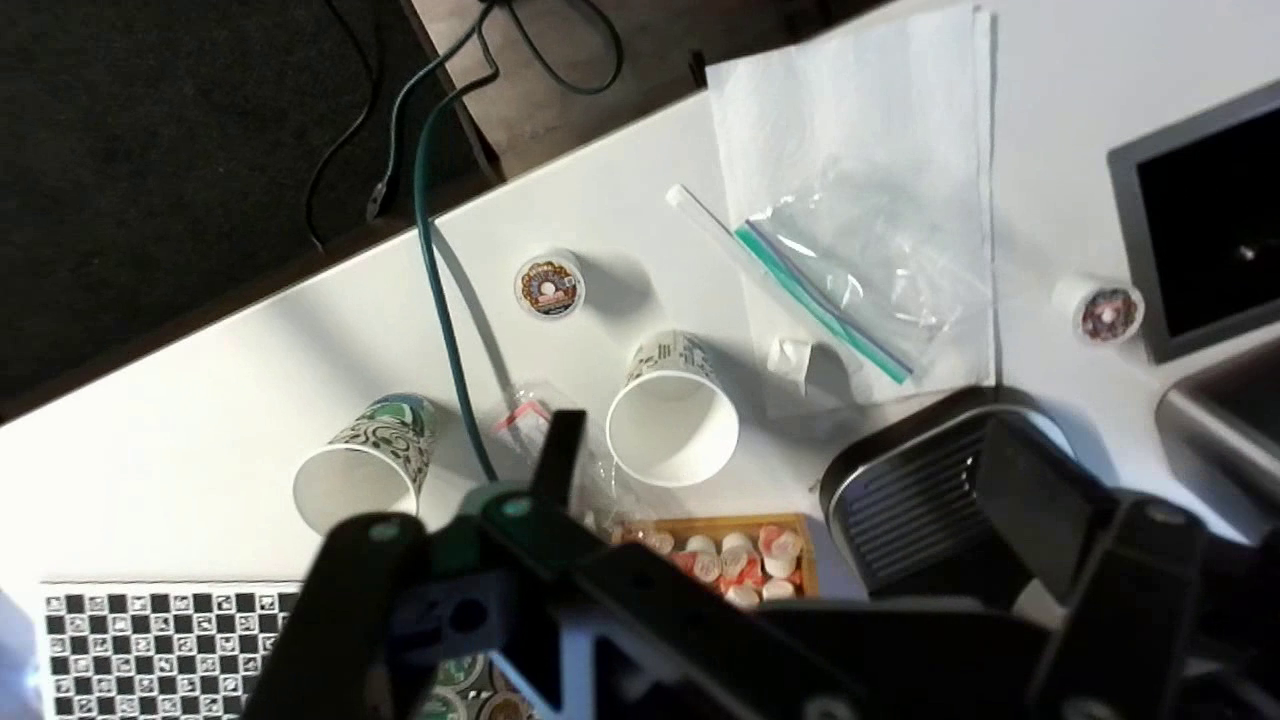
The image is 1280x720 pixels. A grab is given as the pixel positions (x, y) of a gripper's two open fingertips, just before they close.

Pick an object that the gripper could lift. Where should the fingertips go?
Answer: [[509, 259], [597, 295]]

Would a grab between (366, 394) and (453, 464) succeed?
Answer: No

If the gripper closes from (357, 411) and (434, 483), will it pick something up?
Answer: Yes

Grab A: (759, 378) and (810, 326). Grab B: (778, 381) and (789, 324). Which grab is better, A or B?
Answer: B

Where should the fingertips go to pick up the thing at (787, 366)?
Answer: [[776, 385], [792, 319]]

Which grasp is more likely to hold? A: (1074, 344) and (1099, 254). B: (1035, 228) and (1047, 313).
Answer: A

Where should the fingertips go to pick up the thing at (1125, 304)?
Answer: [[1053, 338], [1118, 261]]

